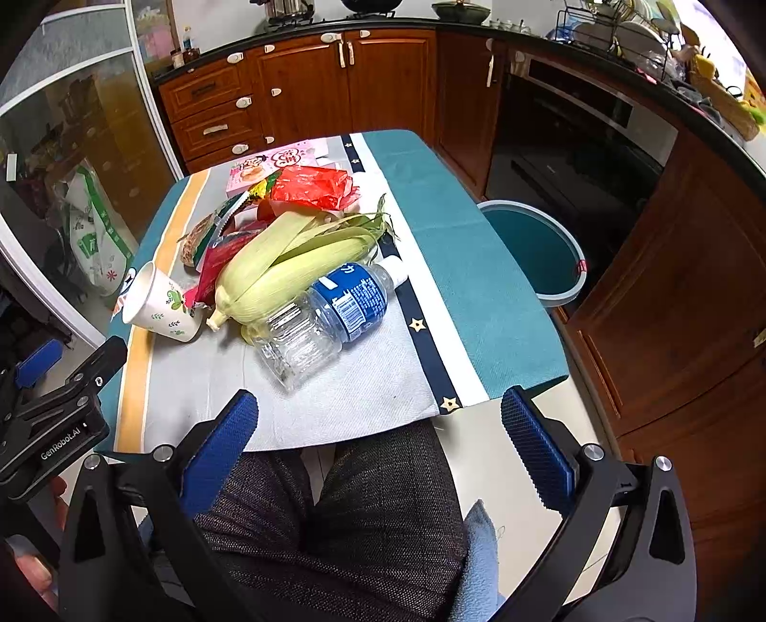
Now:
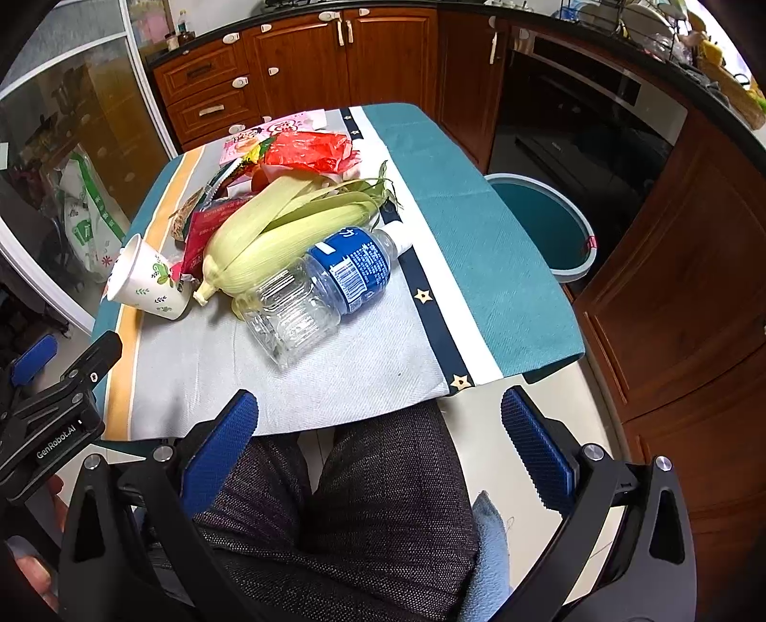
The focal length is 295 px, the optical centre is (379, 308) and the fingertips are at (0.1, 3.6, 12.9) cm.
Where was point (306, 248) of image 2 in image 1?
[310, 281]
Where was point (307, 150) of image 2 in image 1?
[310, 186]
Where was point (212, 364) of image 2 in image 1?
[222, 384]
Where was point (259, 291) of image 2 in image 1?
[268, 321]
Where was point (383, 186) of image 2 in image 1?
[381, 220]
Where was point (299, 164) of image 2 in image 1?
[303, 201]
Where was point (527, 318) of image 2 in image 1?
[515, 344]
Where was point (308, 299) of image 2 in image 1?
[313, 330]
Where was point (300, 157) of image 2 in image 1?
[304, 193]
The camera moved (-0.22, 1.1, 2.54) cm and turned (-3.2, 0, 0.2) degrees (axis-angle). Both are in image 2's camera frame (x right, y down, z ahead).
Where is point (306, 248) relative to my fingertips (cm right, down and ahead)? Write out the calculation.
Same point in image 1: (310, 281)
Lens distortion: too large to triangulate
Depth ≈ 24.7 cm
Right of the camera ≈ -6.3 cm
Down from the camera ≈ -5.2 cm
Offset = (right, down, depth) - fingertips = (-6.3, -5.2, 24.7) - (0.1, 3.6, 12.9) = (-6.4, -8.8, 11.8) cm
Would closing now pinch that exact spot? no
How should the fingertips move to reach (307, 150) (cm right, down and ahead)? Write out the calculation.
Same point in image 1: (310, 186)
Lens distortion: too large to triangulate
Depth ≈ 25.9 cm
Right of the camera ≈ -7.2 cm
Down from the camera ≈ -15.9 cm
Offset = (right, down, depth) - fingertips = (-7.2, -15.9, 25.9) - (0.1, 3.6, 12.9) = (-7.3, -19.5, 13.0) cm
Would closing now pinch that exact spot? no
